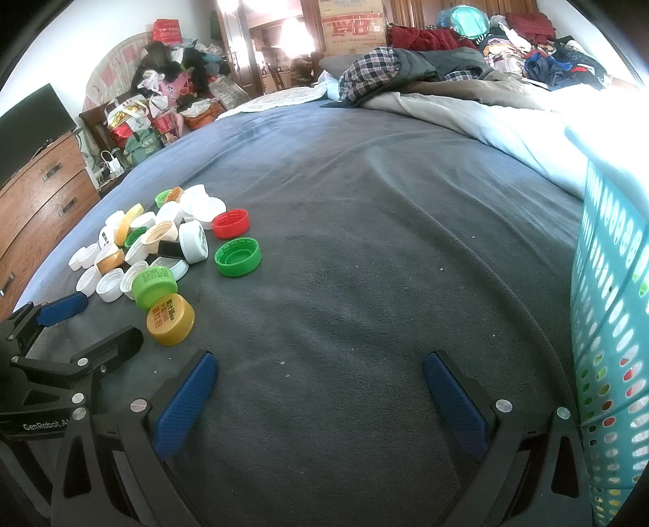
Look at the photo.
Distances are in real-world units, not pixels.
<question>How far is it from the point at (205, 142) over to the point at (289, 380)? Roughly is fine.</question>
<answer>Roughly 58 cm</answer>
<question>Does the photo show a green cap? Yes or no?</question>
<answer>Yes</answer>
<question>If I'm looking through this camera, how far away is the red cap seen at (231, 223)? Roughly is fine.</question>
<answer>Roughly 18 cm</answer>
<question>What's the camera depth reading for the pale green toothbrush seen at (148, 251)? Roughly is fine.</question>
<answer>Pale green toothbrush not visible</answer>
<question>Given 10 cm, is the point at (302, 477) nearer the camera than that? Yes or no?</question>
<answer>Yes</answer>
